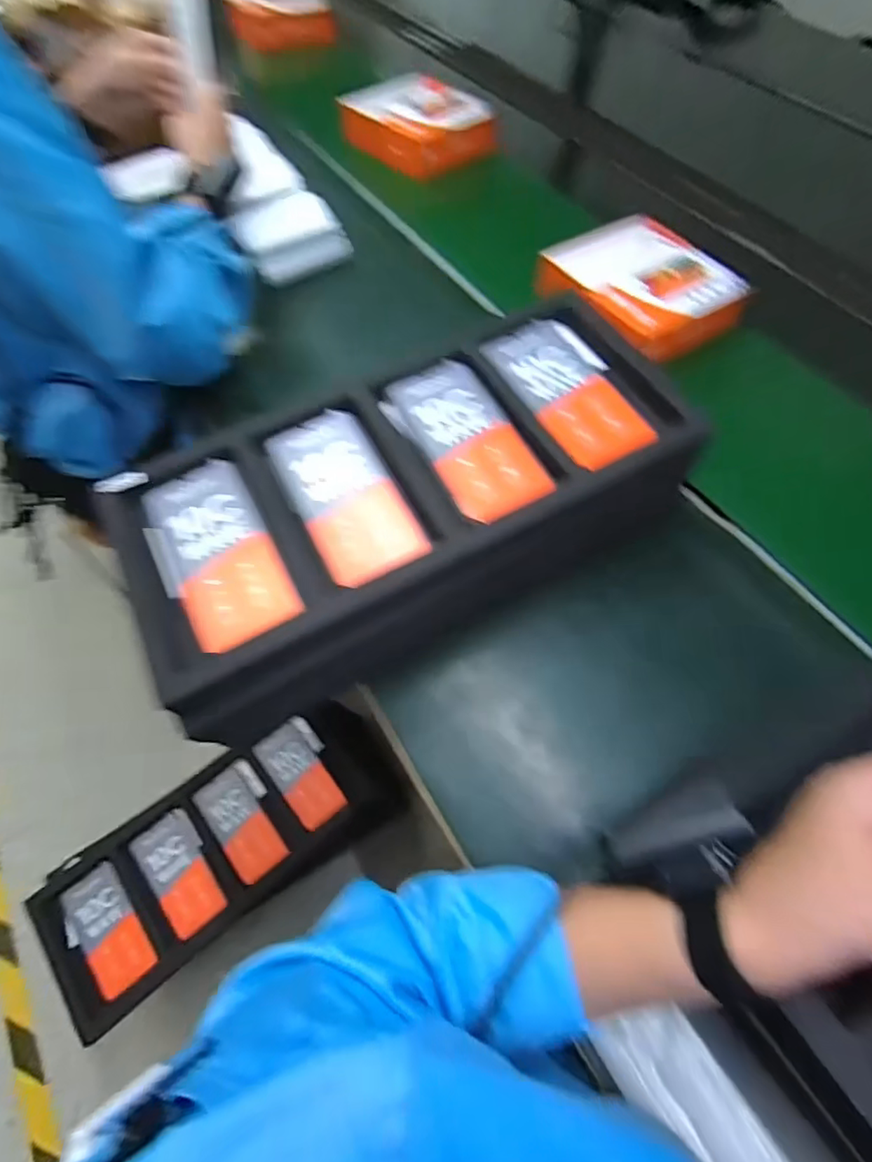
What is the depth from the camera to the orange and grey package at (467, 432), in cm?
48.8
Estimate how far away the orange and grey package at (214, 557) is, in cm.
45.2
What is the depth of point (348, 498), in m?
0.46
